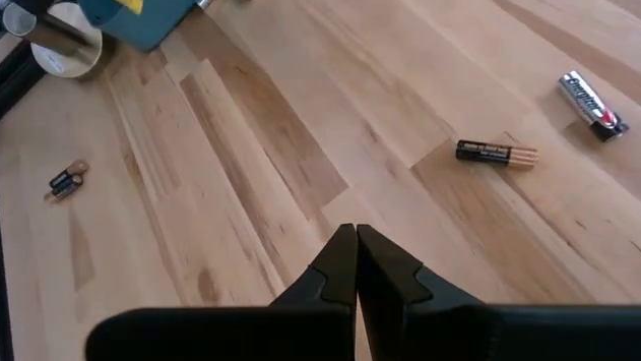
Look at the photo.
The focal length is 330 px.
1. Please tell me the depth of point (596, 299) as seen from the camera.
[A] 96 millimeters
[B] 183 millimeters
[B]
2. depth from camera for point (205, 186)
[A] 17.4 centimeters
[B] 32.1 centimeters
[B]
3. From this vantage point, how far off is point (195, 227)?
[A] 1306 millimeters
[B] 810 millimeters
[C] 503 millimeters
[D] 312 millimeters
[D]
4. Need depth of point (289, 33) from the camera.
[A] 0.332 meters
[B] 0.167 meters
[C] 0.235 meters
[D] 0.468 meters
[A]
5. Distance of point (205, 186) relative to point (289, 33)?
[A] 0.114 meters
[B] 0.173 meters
[B]
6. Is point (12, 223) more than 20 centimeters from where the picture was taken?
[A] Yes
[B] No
[A]
